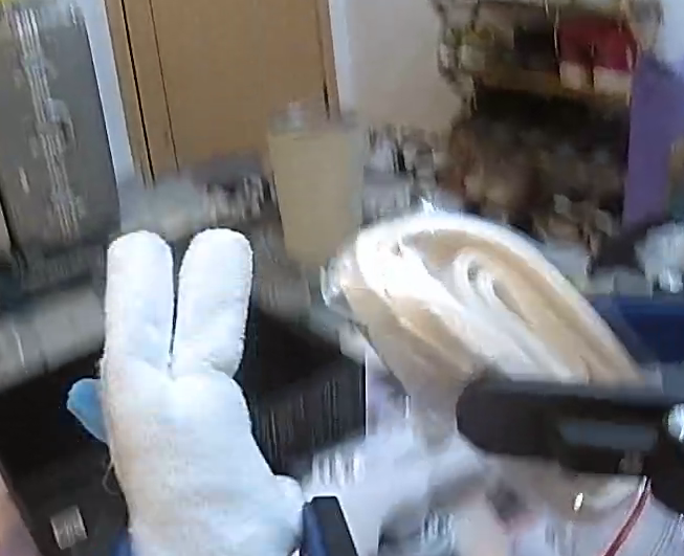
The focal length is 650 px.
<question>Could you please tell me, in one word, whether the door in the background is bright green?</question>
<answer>Brown.</answer>
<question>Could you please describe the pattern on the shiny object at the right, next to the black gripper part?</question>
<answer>It has curved, swirling bands of white and tan.</answer>
<question>Find the depth of the small white plush rabbit near 196,430. Measure in millimeters. Answer in a sentence.</question>
<answer>The small white plush rabbit near 196,430 sits 106 millimeters from the camera.</answer>
<question>Between point 237,25 and point 37,397, which is nearer the lens? Answer in a sentence.</question>
<answer>The nearer to the camera, of point 37,397 and point 237,25, is point 37,397.</answer>
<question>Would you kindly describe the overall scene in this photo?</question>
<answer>The view shows a cluttered indoor space, with a soft plush figure on the left and a shiny, swirled object beside a dark gripper part on the right. Behind them are a pale cup-shaped container, a door and shelves holding assorted items. Much of the background is blurred.</answer>
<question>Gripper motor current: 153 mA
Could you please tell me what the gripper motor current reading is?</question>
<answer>The gripper motor current reads 153 mA.</answer>
<question>Compute the depth of point 293,427 in camera coordinates. Measure in millimeters. Answer in a sentence.</question>
<answer>The camera sees point 293,427 at a depth of 276 millimeters.</answer>
